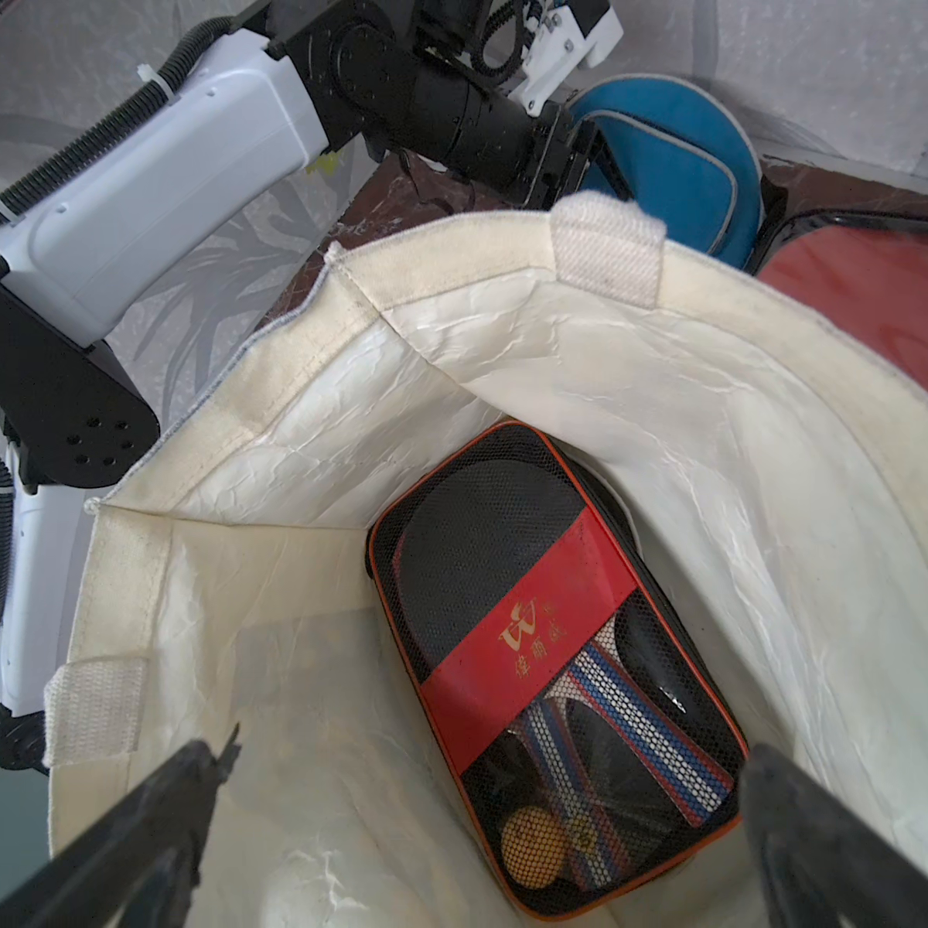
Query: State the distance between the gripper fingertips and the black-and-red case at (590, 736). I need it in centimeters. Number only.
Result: 25.3
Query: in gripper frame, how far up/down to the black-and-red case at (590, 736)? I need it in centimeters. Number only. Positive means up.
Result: -18.9
